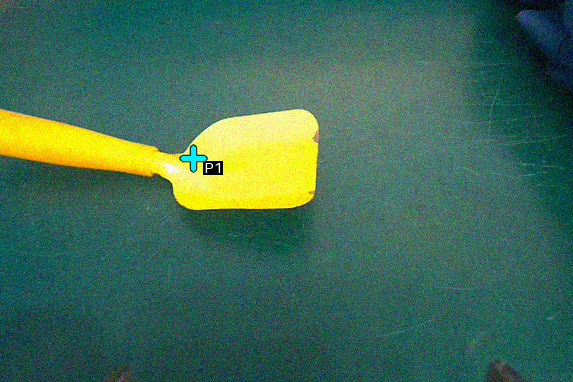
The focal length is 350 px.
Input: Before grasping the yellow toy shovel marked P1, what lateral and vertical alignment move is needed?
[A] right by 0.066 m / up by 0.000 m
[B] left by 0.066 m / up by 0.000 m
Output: [B] left by 0.066 m / up by 0.000 m
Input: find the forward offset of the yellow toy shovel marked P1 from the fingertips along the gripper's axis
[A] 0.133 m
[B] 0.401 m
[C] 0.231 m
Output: [A] 0.133 m
